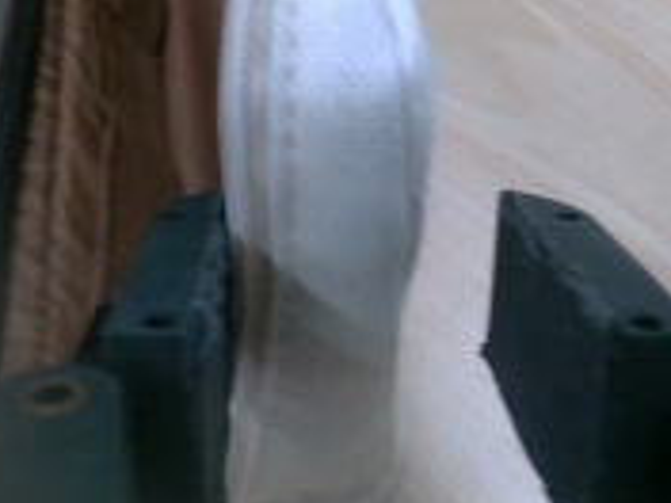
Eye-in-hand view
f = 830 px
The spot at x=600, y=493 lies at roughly 7.9 cm from the camera.
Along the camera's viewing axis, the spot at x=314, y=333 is 10.1 cm out.
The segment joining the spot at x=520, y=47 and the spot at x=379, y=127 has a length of 14.0 cm.
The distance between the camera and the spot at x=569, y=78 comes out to 21.0 cm.
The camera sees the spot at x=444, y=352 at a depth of 17.6 cm.
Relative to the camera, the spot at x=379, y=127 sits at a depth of 9.0 cm.
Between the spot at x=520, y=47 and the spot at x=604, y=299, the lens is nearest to the spot at x=604, y=299.
